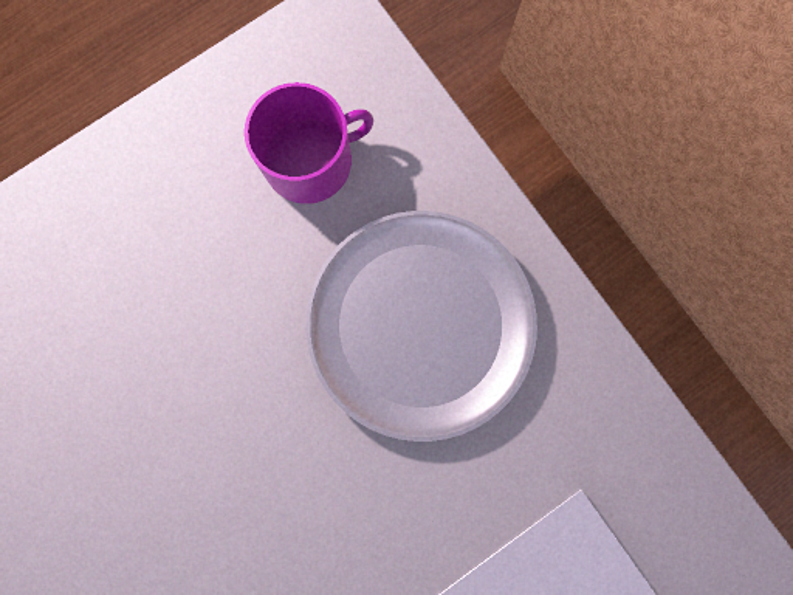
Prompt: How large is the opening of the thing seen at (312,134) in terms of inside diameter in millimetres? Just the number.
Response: 86

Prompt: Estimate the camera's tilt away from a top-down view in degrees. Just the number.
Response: 8

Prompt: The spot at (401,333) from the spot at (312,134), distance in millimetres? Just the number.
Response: 227

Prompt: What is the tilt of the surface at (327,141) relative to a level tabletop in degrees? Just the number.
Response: 0

